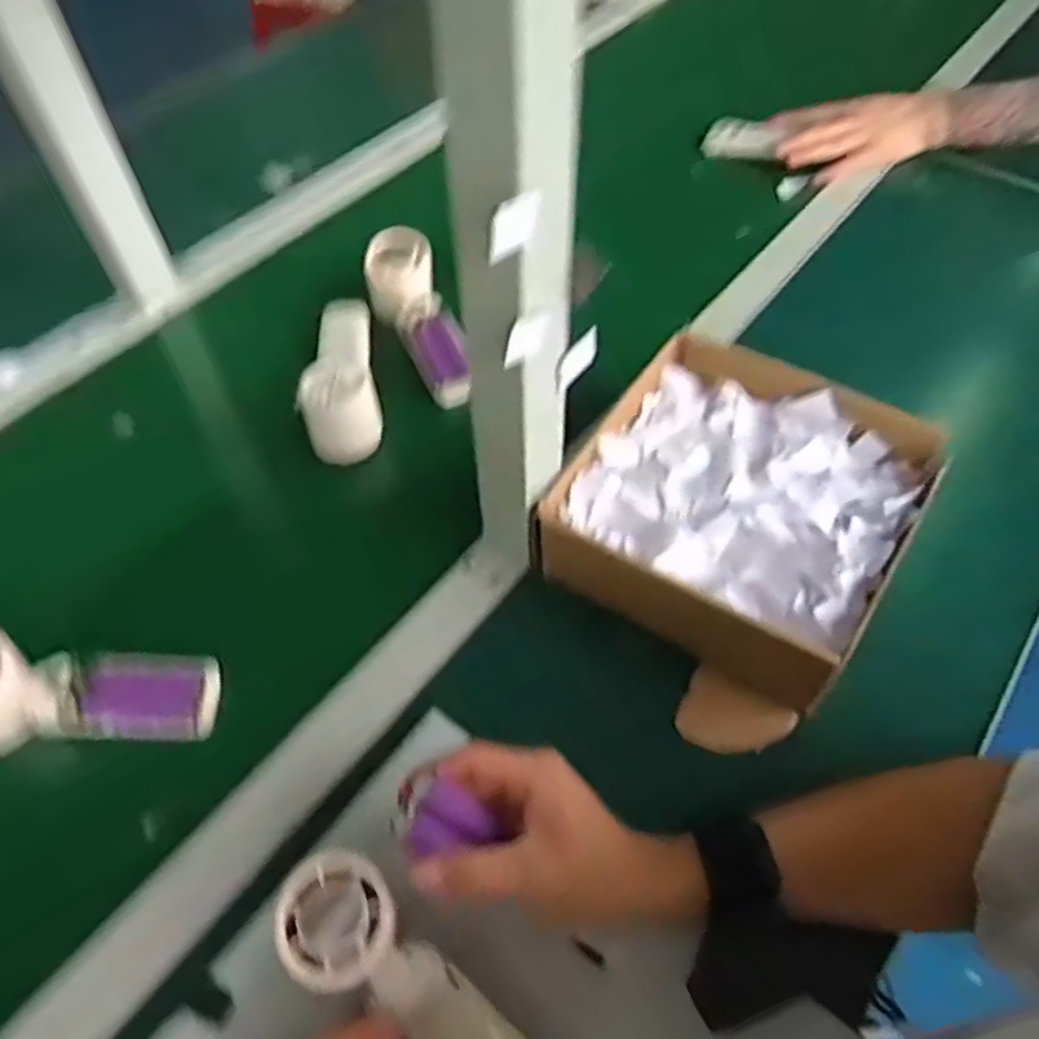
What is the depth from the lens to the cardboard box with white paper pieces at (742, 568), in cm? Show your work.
Opposite edges: (858, 392), (683, 738)
Actual size parallel to the image plane ≈ 26.4 cm
Size in the image = sqrt((858 - 683)^2 + (738 - 392)^2) = 388 px
Focal length ≈ 770 px
Depth = focal length * actual size / size in the image = 770 * 26.4 / 388 = 52.4 cm
